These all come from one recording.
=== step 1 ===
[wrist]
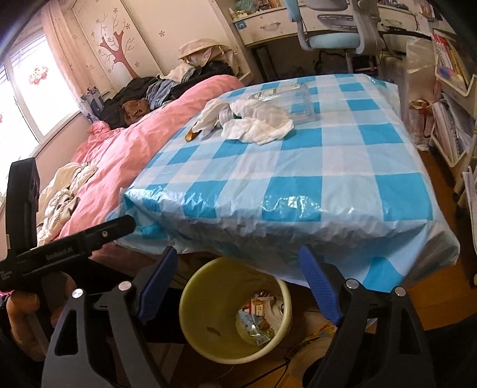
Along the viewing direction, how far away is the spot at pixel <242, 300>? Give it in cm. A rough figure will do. 47
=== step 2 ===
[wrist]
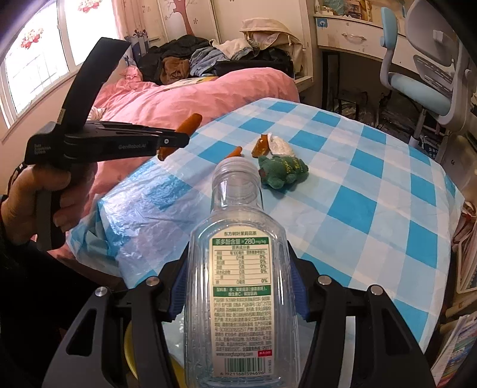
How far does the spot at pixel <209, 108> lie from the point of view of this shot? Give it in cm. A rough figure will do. 41
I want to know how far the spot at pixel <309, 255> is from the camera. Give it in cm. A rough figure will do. 16
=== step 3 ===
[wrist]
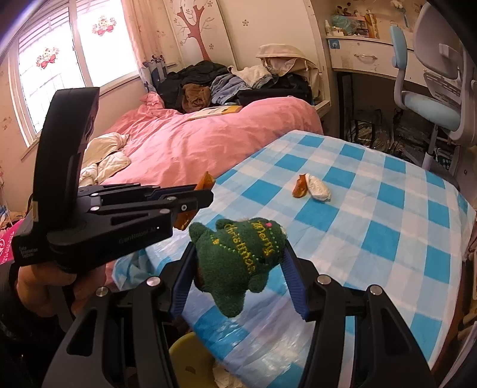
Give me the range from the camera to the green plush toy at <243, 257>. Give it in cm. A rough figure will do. 9
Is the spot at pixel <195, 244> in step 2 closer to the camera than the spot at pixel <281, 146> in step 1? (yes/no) yes
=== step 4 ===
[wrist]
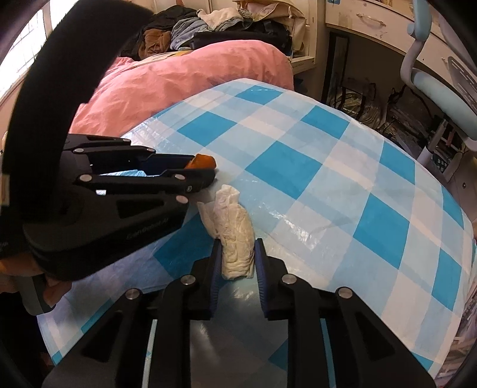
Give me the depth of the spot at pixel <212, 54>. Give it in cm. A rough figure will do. 32
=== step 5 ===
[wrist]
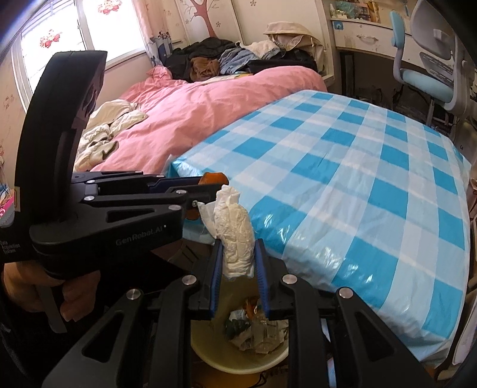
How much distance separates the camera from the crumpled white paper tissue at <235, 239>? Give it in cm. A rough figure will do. 12
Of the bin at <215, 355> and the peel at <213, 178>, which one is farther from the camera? bin
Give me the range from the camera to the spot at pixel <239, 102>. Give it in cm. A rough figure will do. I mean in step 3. 77
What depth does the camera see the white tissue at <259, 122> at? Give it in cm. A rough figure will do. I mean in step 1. 26
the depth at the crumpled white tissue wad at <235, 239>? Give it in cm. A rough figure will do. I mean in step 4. 11
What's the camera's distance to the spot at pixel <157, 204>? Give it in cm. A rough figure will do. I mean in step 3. 12
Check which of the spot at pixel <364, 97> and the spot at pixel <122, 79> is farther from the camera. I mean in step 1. spot at pixel <122, 79>
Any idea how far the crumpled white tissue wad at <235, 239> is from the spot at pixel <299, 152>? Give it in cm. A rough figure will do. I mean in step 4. 12
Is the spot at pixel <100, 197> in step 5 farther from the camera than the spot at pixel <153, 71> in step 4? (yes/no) no
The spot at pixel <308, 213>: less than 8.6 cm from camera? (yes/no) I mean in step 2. no
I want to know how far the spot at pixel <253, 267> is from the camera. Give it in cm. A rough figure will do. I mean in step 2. 9
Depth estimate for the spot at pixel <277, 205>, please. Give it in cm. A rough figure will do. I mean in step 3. 30
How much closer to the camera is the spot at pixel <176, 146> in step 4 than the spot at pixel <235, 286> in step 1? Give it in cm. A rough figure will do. 26
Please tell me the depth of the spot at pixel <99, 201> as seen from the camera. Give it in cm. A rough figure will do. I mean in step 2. 26
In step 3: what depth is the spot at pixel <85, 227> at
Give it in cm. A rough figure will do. 7
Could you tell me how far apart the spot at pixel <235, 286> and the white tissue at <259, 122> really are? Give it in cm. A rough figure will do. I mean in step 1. 40
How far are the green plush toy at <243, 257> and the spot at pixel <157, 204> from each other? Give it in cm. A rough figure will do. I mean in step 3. 7
